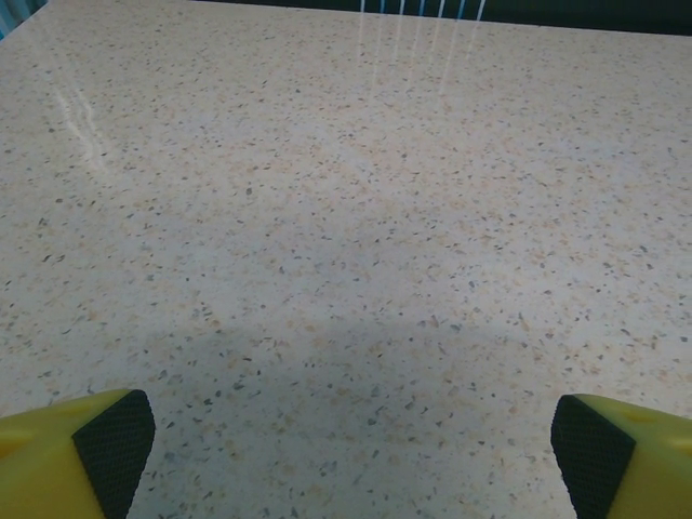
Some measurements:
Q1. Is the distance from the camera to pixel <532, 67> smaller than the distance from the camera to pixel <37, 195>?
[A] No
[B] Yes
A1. A

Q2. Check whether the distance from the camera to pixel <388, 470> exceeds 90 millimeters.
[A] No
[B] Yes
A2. B

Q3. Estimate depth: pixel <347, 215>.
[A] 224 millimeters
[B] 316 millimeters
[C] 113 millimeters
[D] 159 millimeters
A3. A

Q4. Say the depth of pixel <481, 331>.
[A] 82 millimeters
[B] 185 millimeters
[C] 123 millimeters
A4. B

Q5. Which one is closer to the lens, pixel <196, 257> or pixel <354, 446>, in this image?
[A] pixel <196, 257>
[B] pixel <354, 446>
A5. B

